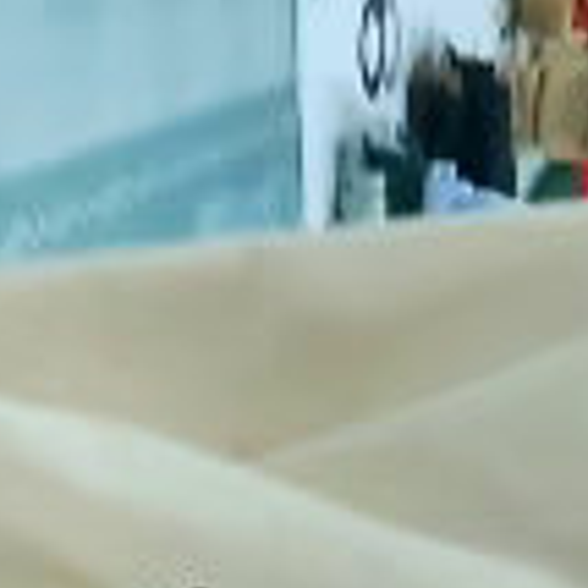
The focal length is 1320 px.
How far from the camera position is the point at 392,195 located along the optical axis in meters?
0.805

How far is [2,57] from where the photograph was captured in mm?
387

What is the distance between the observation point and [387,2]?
825 mm

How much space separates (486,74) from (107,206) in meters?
0.560

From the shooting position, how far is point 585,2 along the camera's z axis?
4.375 feet

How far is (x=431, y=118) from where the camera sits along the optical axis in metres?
0.947

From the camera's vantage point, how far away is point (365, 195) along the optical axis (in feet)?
2.578

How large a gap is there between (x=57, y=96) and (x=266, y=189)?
210 mm

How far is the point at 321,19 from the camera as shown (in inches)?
27.55

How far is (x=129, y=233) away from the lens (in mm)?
480

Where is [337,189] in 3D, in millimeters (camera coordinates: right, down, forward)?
(24, -57, 739)

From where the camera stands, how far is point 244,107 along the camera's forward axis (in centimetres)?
58.9

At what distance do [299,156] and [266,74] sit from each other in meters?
0.063

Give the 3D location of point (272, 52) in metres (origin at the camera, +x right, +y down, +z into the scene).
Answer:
(-0.011, -0.110, 0.623)

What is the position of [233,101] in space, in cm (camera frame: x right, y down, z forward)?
(-2.6, -8.1, 57.5)

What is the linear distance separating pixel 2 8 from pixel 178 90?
0.448 ft
